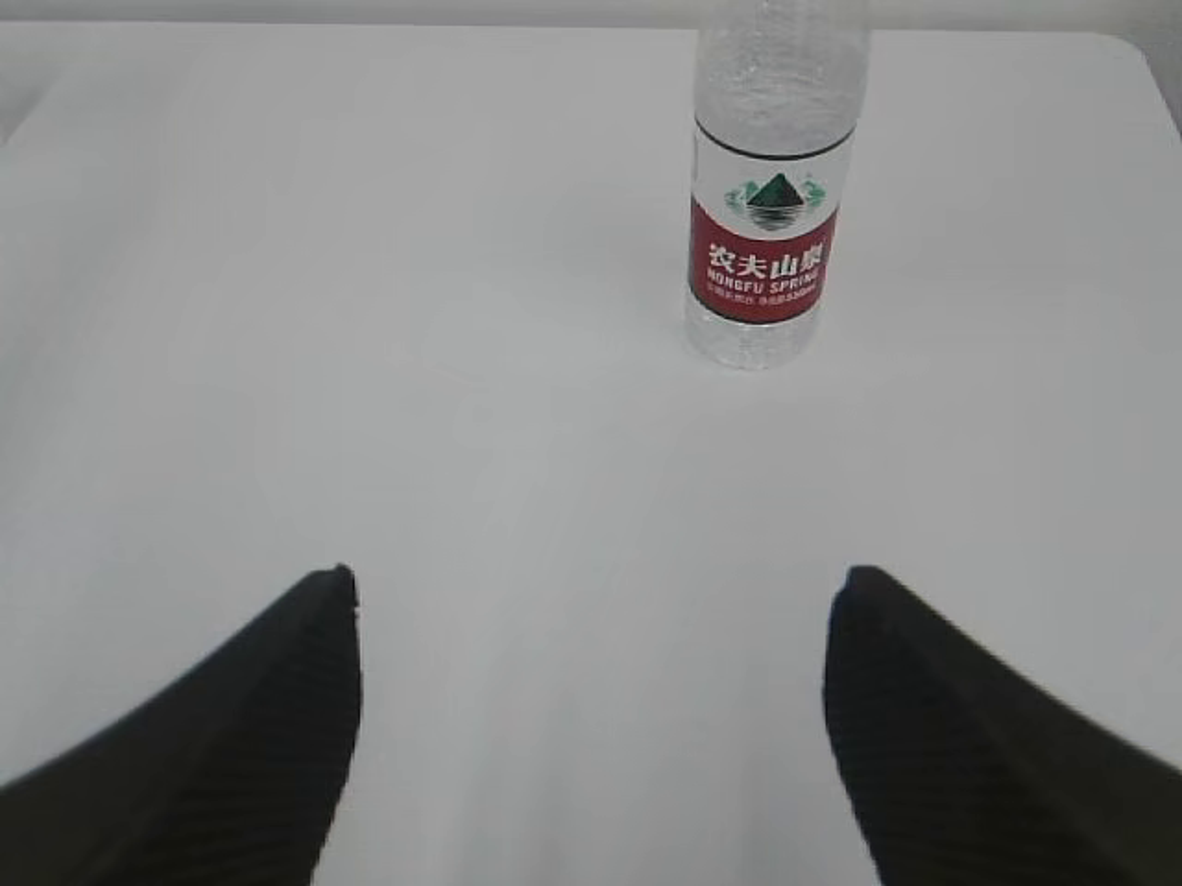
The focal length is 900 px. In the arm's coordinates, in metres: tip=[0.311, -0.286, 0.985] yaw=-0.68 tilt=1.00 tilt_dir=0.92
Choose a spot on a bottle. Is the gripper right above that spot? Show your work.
Bottle: at (782, 63)
Spot straight below the gripper: (607, 837)
Error right in the image ≈ 0.069 m
Error up in the image ≈ 0.229 m
Image right, in the arm's axes = (cos(yaw), sin(yaw)) = (cos(-0.68), sin(-0.68)) = (0.778, -0.629)
Image up, in the arm's axes = (-sin(yaw), cos(yaw)) = (0.629, 0.778)
Move = error right × image right + error up × image up = 0.069 × (0.778, -0.629) + 0.229 × (0.629, 0.778) = (0.198, 0.135) m
New position = tip + move = (0.311, -0.286) + (0.198, 0.135) = (0.509, -0.151) m
Length of the move = √(0.198² + 0.135²) = 0.240 m
Lined up (within 0.02 m)? 0.240 ≥ 0.02, so no
